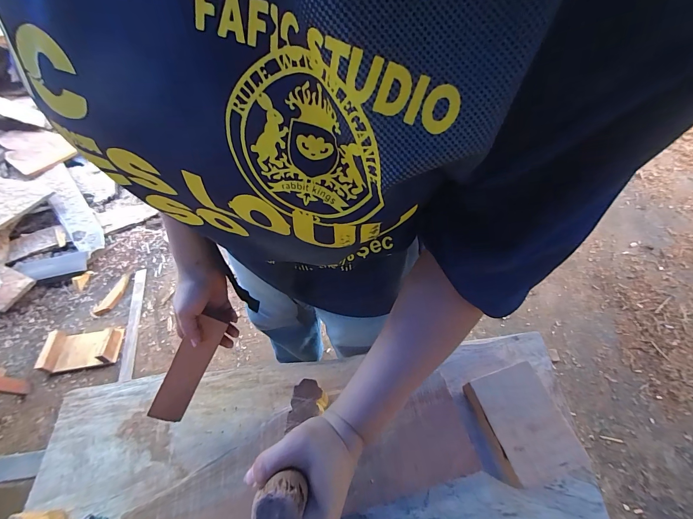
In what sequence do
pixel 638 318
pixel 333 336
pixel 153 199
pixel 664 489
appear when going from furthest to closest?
pixel 638 318, pixel 664 489, pixel 333 336, pixel 153 199

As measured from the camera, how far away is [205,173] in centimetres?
17.3

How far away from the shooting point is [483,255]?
8.29 inches

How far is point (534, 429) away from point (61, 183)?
91.89 inches

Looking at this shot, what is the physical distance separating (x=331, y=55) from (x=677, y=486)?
1.638 meters

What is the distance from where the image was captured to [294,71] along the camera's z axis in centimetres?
12.8

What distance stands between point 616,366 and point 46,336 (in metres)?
2.364

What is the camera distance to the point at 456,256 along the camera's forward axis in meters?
0.237

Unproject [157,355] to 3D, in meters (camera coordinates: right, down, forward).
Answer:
(-0.772, 0.394, 1.276)

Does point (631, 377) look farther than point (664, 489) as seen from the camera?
Yes

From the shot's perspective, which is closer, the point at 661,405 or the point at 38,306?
the point at 661,405

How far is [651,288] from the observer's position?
142.9 cm

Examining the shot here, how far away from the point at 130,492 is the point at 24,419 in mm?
1145

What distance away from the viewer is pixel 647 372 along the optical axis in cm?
122.8

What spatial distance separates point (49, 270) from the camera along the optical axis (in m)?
1.514

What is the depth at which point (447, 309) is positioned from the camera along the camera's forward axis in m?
0.282

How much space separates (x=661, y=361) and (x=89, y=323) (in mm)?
2380

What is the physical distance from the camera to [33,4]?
0.455ft

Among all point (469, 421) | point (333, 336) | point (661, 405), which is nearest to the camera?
point (469, 421)

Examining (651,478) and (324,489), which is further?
(651,478)

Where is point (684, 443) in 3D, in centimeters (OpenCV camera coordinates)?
(118.0, 64.1, 109.0)

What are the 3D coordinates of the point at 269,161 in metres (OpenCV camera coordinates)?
(-0.038, -0.048, 0.153)

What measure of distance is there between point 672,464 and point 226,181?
64.36 inches
